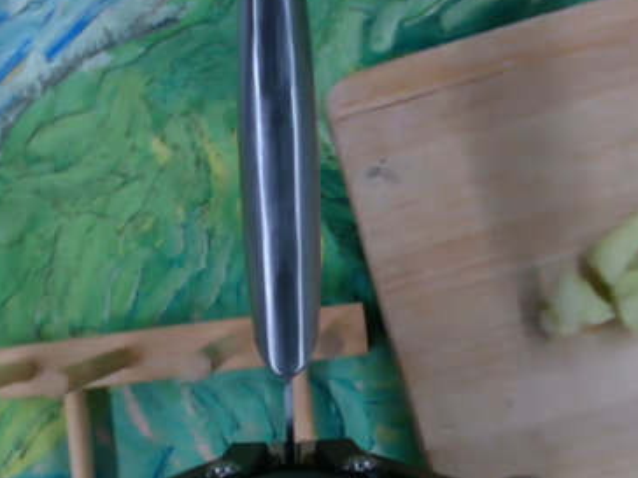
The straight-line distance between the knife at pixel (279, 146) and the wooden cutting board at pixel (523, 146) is 19.1 cm.
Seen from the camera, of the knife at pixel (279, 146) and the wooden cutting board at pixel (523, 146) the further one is the wooden cutting board.
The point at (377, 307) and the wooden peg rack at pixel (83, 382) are 13.4 cm apart.
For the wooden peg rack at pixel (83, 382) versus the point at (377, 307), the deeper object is the point at (377, 307).
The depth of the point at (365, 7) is 34.6 cm.
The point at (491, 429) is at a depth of 32.6 cm.
